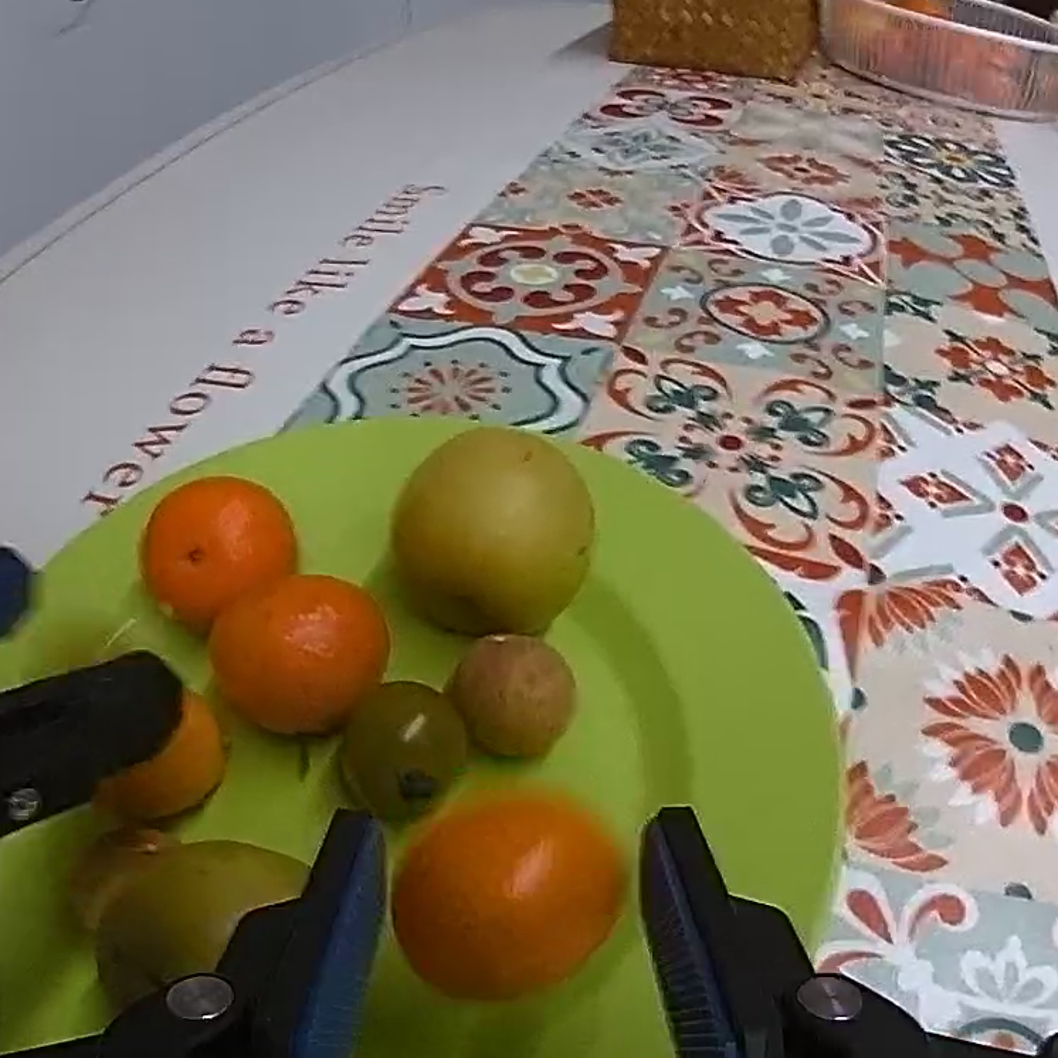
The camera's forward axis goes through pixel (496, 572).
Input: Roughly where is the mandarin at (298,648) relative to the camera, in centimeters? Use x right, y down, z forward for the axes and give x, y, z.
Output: (-4.6, 1.1, 18.5)
